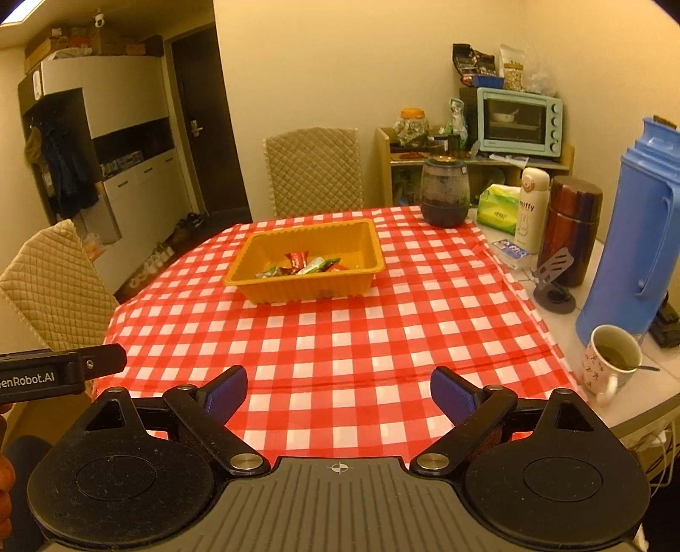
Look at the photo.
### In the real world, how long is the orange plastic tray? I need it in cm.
28.3 centimetres

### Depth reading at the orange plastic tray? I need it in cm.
55.7 centimetres

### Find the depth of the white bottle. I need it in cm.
56.8 centimetres

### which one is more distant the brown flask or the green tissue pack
The green tissue pack

